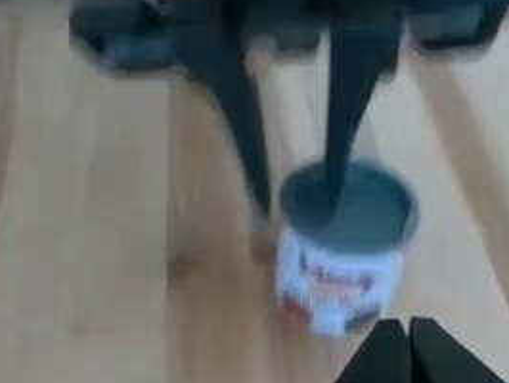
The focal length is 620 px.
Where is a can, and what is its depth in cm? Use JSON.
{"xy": [339, 265], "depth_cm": 26.8}
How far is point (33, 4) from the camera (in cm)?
46.5
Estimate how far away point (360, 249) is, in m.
0.267
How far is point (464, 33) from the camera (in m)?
0.285
